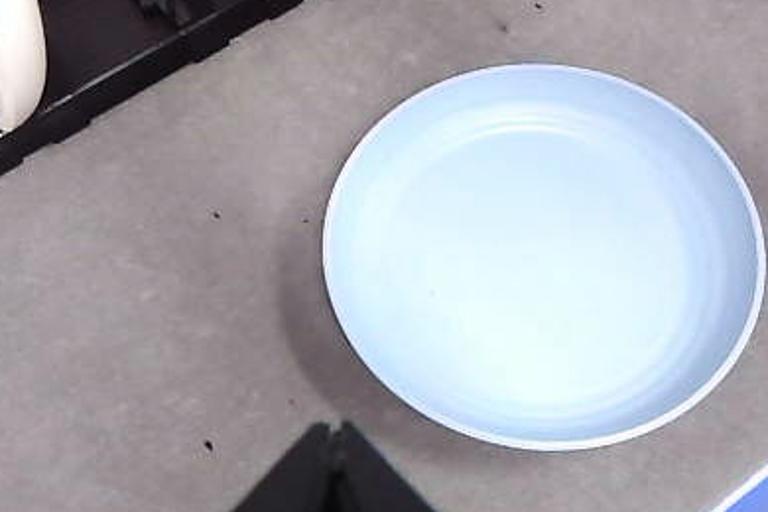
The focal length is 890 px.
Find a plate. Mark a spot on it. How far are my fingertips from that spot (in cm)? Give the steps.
Where the fingertips would meet: pixel (339, 486), depth ≈ 12.3 cm
Plate: pixel (542, 249), depth ≈ 43.2 cm
Ahead = object depth − fingertip depth = 43.2 − 12.3 = 30.9 cm
Right of the fingertips ≈ 10.1 cm
Down from the fingertips ≈ -4.0 cm
Distance = √(ahead² + right² + down²) = √(30.9² + 10.1² + (-4.0)²) = 32.8 cm
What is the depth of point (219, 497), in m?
0.405
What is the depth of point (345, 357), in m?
0.426
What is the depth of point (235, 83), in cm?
50.4
